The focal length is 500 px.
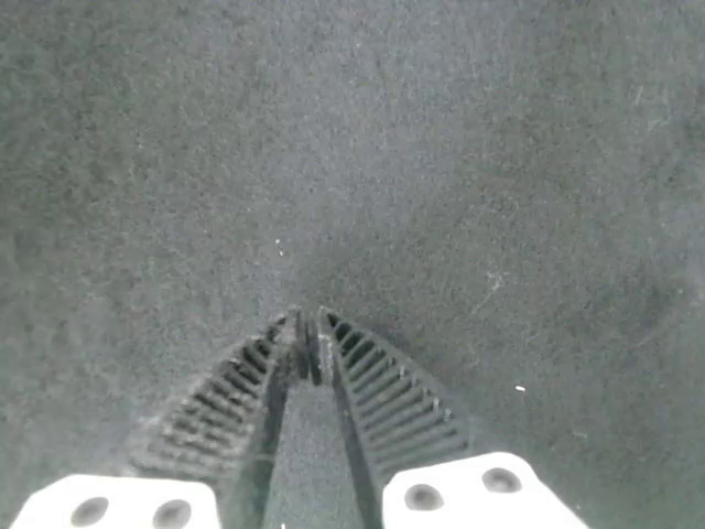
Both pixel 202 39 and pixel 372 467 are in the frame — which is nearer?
pixel 372 467

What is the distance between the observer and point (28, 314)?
0.411 ft

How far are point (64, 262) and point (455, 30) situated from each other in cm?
11.6

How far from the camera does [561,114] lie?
0.441 feet

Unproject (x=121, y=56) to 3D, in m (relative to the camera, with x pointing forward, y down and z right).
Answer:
(0.124, -0.049, -0.055)

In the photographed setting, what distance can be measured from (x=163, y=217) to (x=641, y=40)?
0.443ft

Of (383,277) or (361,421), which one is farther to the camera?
(383,277)

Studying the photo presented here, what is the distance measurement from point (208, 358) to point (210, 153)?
0.053 m

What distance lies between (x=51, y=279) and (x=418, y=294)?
3.67 inches

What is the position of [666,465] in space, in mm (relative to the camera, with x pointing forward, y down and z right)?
(143, 60, 92)

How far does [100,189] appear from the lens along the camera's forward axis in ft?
0.410

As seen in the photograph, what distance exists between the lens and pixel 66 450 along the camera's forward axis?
0.128 m

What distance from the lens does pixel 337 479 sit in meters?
0.134

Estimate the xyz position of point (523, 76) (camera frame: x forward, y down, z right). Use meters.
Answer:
(0.133, -0.048, 0.047)

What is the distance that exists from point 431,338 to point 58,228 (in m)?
0.099

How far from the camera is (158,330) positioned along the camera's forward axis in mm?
128

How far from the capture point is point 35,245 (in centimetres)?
12.5

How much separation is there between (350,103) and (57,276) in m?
0.086

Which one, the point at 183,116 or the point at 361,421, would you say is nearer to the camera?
the point at 361,421

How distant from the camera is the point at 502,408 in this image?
0.138m

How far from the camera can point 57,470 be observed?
0.420 ft
